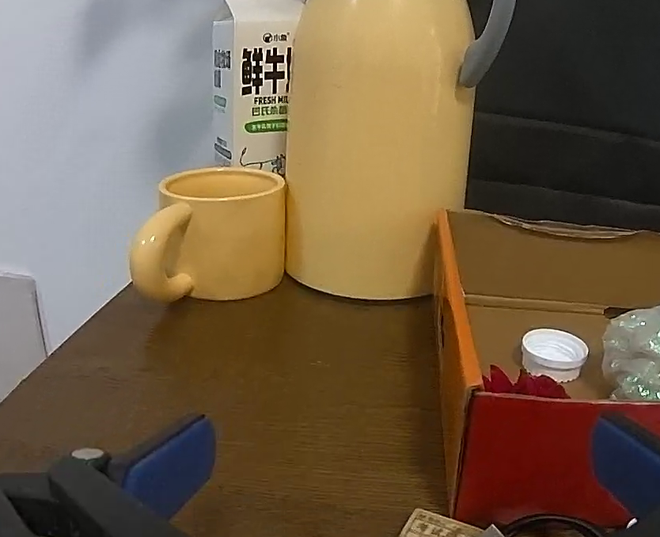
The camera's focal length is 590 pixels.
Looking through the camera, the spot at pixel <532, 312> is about 41 centimeters away.
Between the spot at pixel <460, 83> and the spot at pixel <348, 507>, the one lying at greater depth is the spot at pixel <460, 83>.
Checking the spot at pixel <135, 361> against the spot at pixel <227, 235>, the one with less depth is the spot at pixel <135, 361>.
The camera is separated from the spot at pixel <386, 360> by 35 centimeters.
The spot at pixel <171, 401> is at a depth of 31 centimeters.
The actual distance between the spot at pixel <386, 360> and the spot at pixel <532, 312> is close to 13 centimeters.
